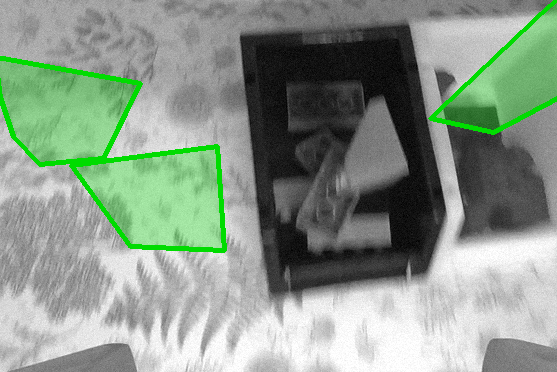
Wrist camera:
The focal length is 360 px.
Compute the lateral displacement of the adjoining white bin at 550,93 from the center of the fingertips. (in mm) right: 188
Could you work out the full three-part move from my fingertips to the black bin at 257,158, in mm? left: 31, up: 9, forward: 157
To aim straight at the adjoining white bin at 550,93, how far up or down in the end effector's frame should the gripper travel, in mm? up: 42
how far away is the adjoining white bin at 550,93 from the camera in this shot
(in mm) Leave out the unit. 275
